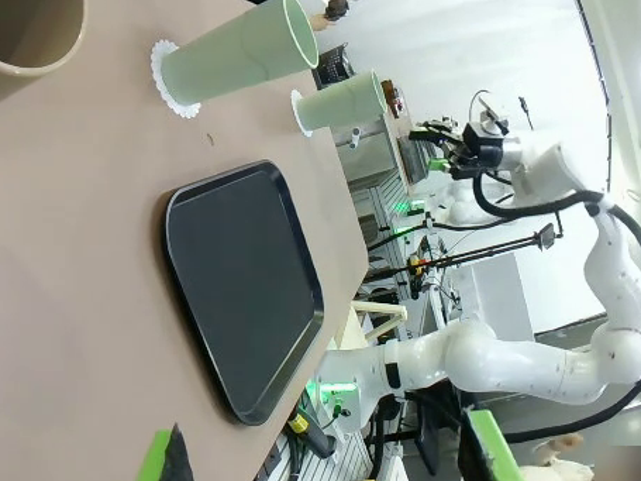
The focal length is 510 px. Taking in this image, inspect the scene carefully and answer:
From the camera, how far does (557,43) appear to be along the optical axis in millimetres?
2765

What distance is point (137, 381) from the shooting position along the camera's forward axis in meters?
0.385

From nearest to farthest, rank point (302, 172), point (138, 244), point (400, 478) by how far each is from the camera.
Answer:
point (138, 244)
point (302, 172)
point (400, 478)

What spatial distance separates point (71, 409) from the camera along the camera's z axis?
1.027ft

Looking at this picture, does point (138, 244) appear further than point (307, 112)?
No

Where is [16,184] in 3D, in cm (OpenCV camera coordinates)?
(-21.3, -4.0, 31.3)

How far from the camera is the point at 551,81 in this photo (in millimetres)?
2855

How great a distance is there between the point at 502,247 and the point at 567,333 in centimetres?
184.5

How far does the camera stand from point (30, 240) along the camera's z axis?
0.317 metres

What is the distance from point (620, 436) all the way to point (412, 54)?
3098mm

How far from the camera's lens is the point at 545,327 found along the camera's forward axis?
3.450 m

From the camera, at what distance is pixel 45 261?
0.327 meters

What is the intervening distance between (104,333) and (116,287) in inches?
1.70

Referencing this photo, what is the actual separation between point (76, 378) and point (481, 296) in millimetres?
2418

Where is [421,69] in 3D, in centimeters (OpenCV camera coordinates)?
(61.5, -104.5, 296.8)

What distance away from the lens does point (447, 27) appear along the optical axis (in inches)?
111.18

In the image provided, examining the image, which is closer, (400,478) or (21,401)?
(21,401)

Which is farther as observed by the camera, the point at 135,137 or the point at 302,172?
the point at 302,172

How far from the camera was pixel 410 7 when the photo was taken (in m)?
2.803

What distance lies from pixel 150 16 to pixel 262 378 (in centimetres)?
43.9

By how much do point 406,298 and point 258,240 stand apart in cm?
206.0

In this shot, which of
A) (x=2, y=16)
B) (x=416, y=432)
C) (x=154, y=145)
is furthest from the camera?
(x=416, y=432)

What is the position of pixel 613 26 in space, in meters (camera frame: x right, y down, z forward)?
(2.196, -1.632, 3.173)
